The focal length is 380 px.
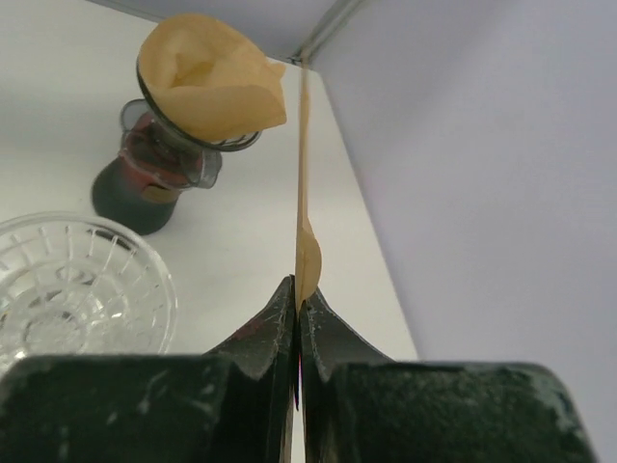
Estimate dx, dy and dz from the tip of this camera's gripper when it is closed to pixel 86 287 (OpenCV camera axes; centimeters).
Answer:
(-12.7, 1.1, 7.2)

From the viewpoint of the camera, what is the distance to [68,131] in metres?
0.424

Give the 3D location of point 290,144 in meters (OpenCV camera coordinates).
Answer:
(-0.031, -0.158, 0.662)

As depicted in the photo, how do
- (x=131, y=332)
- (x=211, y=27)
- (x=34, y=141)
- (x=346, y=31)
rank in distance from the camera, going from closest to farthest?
(x=131, y=332), (x=211, y=27), (x=34, y=141), (x=346, y=31)

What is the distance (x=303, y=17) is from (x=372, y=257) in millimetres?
484

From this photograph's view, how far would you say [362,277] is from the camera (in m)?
0.652

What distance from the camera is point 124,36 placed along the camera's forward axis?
0.521 metres

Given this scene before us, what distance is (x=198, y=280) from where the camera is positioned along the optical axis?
18.08 inches

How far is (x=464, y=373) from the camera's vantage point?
0.109ft

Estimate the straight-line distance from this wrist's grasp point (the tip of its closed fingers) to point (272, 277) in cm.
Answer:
38.7

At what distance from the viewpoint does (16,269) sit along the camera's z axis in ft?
0.623

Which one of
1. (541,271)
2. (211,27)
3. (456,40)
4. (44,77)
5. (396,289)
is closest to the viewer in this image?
(211,27)

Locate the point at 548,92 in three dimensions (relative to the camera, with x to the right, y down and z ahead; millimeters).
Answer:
(325, -193, 506)

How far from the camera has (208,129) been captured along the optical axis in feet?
0.951

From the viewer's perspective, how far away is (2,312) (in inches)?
7.69

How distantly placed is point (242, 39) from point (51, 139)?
0.824ft

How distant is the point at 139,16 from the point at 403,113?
45.6cm

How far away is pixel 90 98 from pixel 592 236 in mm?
653

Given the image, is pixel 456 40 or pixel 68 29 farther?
pixel 456 40

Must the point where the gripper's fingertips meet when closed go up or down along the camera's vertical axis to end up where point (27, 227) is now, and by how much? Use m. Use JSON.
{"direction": "up", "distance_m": 0.024}

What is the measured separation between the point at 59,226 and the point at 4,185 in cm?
24.0

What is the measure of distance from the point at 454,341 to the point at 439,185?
0.856ft

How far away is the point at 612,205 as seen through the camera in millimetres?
464

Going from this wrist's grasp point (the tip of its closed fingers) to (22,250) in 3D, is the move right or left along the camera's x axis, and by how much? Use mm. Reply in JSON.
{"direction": "left", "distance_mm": 141}

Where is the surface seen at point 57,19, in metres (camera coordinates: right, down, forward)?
(-0.313, -0.268, 0.466)

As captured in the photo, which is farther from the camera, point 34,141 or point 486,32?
point 486,32

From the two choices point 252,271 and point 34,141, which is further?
point 252,271
